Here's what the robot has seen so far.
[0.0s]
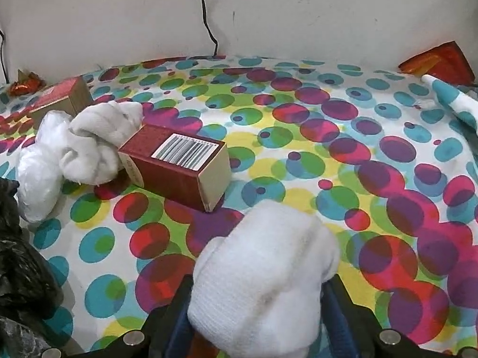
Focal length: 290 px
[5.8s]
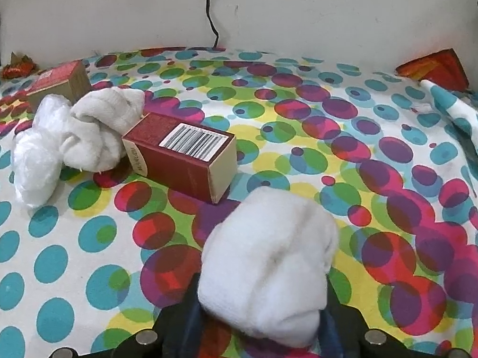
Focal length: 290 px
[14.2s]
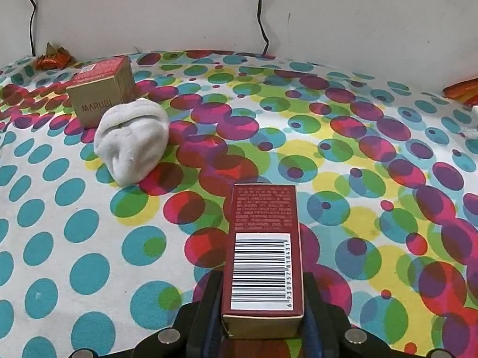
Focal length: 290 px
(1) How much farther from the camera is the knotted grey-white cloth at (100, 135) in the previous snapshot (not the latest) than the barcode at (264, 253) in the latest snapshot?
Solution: 44 millimetres.
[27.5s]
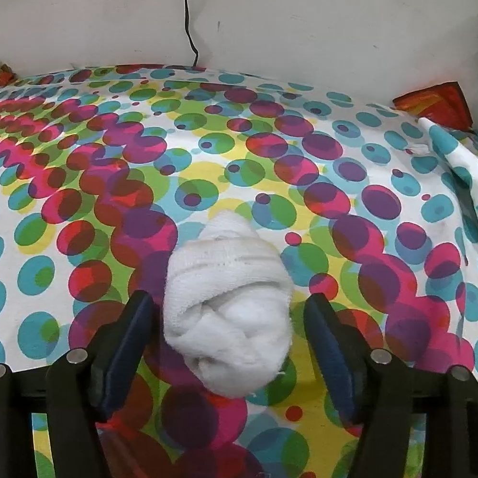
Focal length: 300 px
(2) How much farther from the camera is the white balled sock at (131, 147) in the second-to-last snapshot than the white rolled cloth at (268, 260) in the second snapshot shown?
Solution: 58 millimetres.
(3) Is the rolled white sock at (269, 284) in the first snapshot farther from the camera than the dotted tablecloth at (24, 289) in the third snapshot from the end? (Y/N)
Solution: N.
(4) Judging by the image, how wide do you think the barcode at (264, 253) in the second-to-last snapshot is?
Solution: 21 millimetres.
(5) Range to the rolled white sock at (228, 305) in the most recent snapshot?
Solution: 91 millimetres.
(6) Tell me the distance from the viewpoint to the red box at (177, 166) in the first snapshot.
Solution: 140 millimetres.
